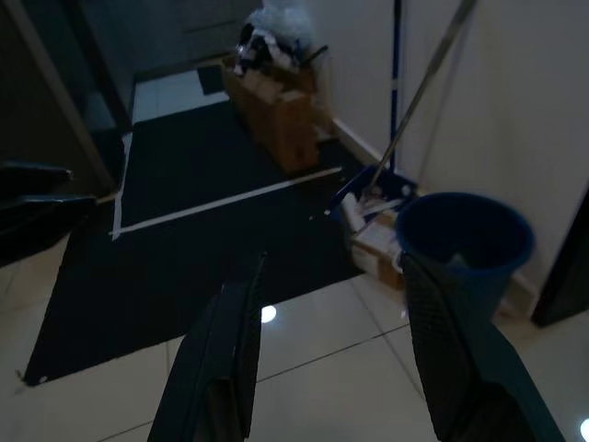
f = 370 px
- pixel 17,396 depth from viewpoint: 994 mm.
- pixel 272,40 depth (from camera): 1752 mm.
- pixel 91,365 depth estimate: 1037 mm.
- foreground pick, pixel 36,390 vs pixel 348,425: Pixel 348,425.
